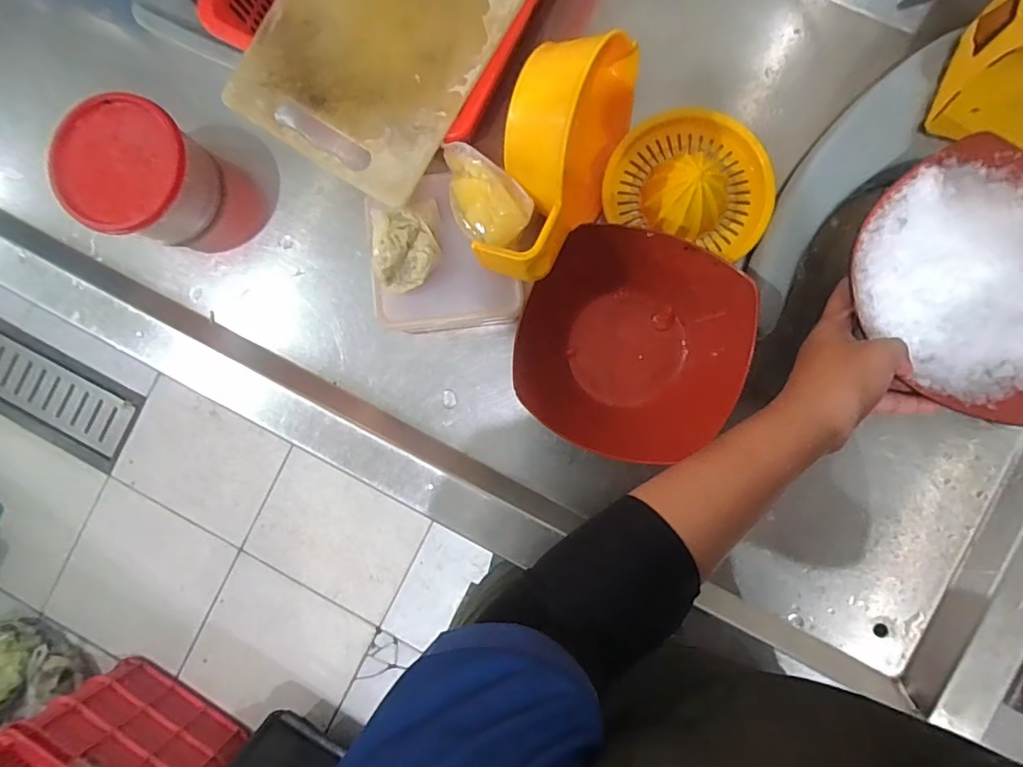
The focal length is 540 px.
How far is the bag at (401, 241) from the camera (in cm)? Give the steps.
Edges: (406, 207), (406, 292)
Real size ≈ 6.4 cm
Size in pixels = 292 − 207 = 85 px
Depth = focal length × real size ÷ size in pixels = 540 × 6.4 ÷ 85 = 40.7 cm
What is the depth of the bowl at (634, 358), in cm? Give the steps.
Edges: (513, 343), (755, 343)
Real size ≈ 19.4 cm
Size in pixels = 755 − 513 = 242 px
Depth = focal length × real size ÷ size in pixels = 540 × 19.4 ÷ 242 = 43.3 cm
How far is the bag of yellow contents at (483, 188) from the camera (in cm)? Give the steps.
Edges: (442, 147), (528, 225)
Real size ≈ 8.5 cm
Size in pixels = √((528 − 442)² + (225 − 147)²) = 116 px
Depth = focal length × real size ÷ size in pixels = 540 × 8.5 ÷ 116 = 39.6 cm
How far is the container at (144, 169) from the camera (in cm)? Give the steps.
Edges: (47, 169), (218, 169)
Real size ≈ 14.6 cm
Size in pixels = 218 − 47 = 171 px
Depth = focal length × real size ÷ size in pixels = 540 × 14.6 ÷ 171 = 46.1 cm
